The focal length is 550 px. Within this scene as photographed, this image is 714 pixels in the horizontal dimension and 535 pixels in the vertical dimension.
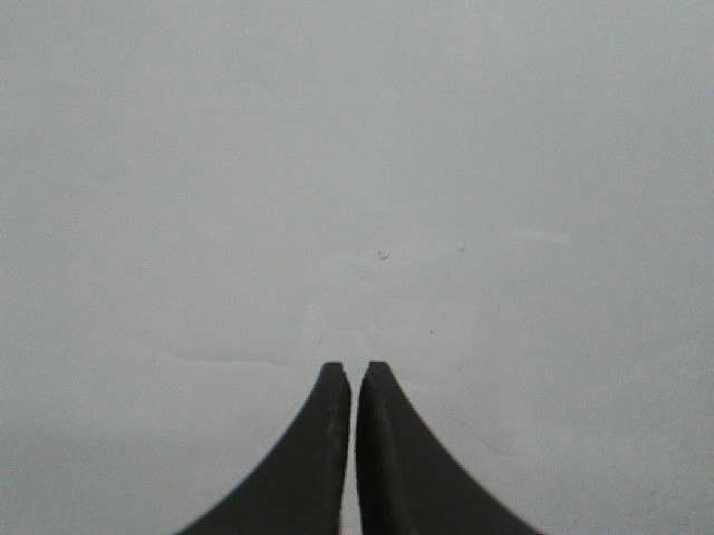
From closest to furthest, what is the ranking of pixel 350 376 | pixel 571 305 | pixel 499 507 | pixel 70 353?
1. pixel 499 507
2. pixel 350 376
3. pixel 70 353
4. pixel 571 305

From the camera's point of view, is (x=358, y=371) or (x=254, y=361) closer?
(x=358, y=371)

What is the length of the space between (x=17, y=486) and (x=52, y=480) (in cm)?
1.3

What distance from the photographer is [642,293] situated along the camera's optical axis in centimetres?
22.5

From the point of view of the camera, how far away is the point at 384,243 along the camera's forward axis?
0.214 m

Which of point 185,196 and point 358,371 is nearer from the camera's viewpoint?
point 358,371

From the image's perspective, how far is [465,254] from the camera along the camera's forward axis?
0.215 meters

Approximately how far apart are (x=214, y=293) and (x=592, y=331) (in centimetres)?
15.1

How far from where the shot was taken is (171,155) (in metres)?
0.206

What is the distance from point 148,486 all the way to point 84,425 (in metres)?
0.034

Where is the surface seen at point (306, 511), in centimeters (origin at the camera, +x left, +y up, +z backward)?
(0.6, -3.1, -6.5)

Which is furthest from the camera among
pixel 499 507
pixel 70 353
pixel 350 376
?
pixel 70 353

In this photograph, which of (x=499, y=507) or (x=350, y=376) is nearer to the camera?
(x=499, y=507)

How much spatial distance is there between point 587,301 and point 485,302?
0.042 m

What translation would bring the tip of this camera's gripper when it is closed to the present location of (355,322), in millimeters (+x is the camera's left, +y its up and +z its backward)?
(1, 4, -93)

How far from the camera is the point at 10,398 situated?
0.649 ft

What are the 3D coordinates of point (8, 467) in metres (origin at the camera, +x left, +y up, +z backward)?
(0.128, -0.081, -0.202)

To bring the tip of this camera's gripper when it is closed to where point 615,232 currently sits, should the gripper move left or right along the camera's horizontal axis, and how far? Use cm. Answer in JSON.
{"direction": "right", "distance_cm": 10.3}

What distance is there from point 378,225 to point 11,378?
0.143m

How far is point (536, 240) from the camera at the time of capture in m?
0.218

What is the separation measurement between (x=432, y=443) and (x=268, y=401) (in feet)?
0.459

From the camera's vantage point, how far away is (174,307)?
20.2cm

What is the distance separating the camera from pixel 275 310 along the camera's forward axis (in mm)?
207

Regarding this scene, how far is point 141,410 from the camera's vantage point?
20.5cm

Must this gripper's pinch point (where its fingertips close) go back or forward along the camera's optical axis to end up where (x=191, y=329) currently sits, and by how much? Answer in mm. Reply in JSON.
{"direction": "forward", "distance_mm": 87}

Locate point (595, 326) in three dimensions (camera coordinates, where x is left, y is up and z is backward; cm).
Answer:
(-9.6, -3.3, -22.4)

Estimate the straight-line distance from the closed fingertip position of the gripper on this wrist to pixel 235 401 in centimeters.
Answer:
10.7
